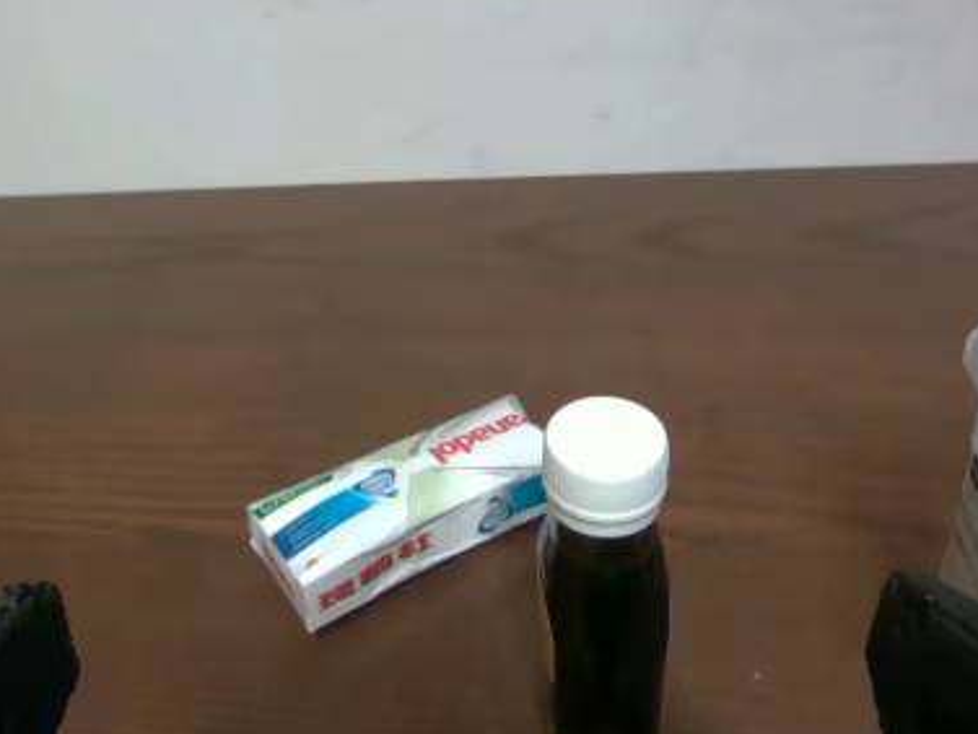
I need to line up with the white toothpaste box at (372, 522). How far sideways?
Answer: left 1.0 inches
Say how far the tool tip is from the bottle at (603, 574).
Answer: 4.5 inches
What distance along the pointing axis separates the jaws from the white cap at (608, 437)?
Answer: 3.7 inches
Approach-axis distance from fingertips to the white toothpaste box at (372, 522), please.
Answer: 6.2 inches
how far left or right do the fingers have to go to be in line with the white cap at (608, 437)
Answer: right 1.5 inches
